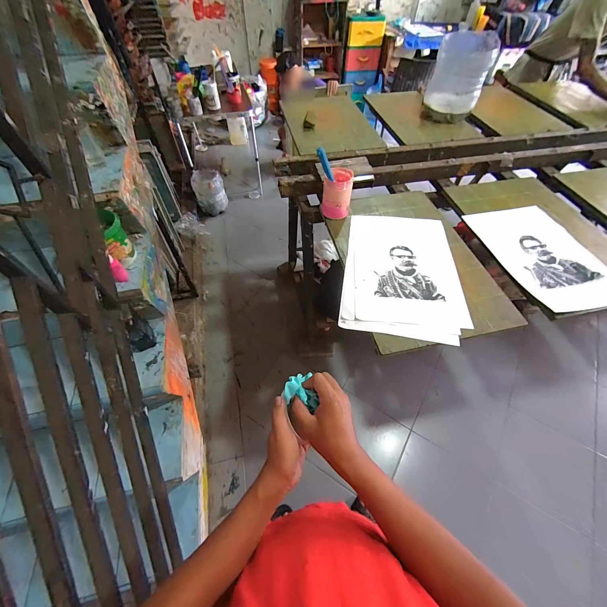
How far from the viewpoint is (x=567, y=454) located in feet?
4.657

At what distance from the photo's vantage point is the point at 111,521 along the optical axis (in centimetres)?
68.1

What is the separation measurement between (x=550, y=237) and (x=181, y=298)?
5.678ft

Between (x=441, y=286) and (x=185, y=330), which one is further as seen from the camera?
(x=185, y=330)

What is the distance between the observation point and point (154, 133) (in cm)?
213.9

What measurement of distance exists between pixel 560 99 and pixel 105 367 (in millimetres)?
2676

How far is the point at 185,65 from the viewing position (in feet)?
6.683

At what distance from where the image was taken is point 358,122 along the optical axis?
128.2cm

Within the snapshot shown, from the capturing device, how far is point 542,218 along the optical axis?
924 millimetres

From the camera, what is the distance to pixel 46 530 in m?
0.501

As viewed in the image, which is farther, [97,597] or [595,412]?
[595,412]

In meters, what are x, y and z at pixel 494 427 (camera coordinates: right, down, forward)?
(1.004, 0.655, 1.440)

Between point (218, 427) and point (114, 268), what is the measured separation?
3.001 feet

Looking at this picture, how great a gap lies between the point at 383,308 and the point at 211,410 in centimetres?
113.5

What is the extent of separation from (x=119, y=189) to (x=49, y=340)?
60.6cm

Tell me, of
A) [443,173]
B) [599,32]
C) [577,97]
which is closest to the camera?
[443,173]

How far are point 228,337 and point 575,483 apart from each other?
1967 mm

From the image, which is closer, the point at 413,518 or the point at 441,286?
the point at 413,518

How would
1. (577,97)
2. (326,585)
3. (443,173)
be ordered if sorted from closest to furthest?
1. (326,585)
2. (443,173)
3. (577,97)

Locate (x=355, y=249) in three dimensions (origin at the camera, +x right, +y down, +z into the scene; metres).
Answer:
(0.158, -0.163, 0.830)

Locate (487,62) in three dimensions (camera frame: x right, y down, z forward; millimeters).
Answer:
(784, -1024, 1164)

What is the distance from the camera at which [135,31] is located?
175.7cm

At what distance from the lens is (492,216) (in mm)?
934
